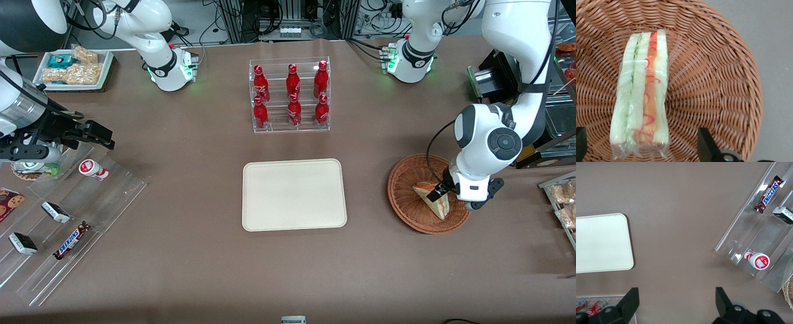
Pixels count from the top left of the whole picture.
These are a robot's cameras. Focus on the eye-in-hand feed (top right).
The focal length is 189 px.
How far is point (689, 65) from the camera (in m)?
0.265
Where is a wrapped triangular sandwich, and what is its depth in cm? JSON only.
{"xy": [641, 101], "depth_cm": 16.9}
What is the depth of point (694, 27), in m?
0.236
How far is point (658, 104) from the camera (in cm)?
17.1
